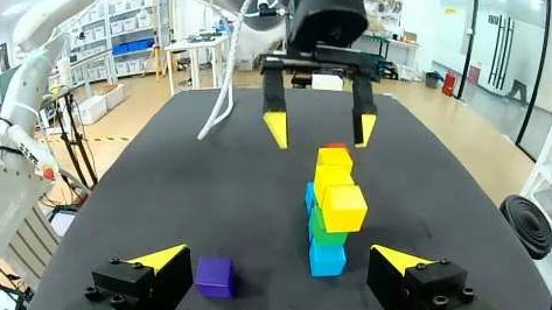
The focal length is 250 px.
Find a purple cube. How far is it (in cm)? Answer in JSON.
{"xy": [215, 279], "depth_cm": 19.1}
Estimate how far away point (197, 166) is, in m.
0.377
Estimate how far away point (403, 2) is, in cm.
354.4
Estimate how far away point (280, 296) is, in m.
0.210
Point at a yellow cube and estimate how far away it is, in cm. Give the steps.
Pixel: (344, 205)
Edge pixels: (344, 185), (344, 232)
Apparent span = 232 - 185 = 47 px
Actual span ≈ 4.0 cm
Distance = focal length · actual span / apparent span = 250 · 4.0 / 47 = 21.3 cm
